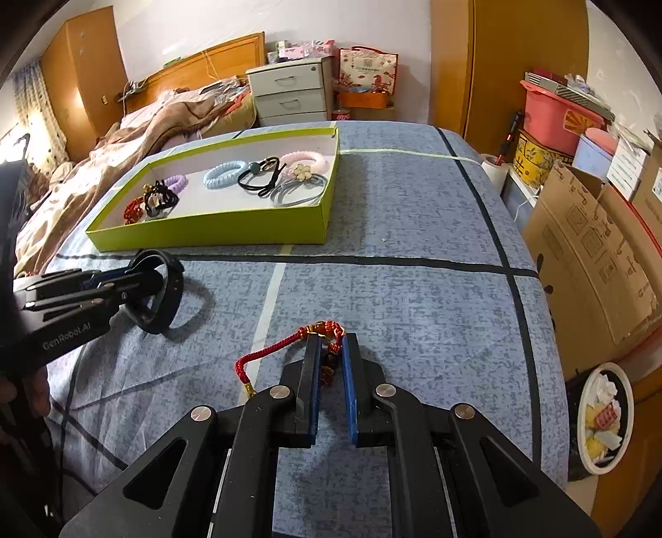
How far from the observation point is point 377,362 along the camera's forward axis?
120 millimetres

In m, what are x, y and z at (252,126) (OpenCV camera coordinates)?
(-0.430, -0.847, 1.197)

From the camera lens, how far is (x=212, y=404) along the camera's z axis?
0.11 m

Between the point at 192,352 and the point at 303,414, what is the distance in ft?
0.32

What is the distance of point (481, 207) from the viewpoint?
7.33 inches

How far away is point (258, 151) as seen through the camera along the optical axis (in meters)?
0.26

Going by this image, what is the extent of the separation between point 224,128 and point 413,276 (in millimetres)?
1192

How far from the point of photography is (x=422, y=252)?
6.30 inches

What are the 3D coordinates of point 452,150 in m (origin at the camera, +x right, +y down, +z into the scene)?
(0.152, -0.157, 0.258)

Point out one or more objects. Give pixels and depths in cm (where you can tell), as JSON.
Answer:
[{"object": "blue quilted bedcover", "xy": [413, 231], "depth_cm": 17.4}, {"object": "limp red cord bracelet", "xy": [269, 352]}]

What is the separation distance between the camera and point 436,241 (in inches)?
6.50

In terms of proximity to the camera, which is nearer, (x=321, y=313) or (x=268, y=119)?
(x=321, y=313)

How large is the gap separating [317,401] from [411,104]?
183.3 cm

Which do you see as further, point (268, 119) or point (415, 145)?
point (268, 119)

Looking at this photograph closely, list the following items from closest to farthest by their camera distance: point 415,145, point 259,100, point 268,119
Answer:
point 415,145, point 259,100, point 268,119

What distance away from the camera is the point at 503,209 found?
0.19 metres

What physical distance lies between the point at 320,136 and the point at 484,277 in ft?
0.70

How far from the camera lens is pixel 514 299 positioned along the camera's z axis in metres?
0.13
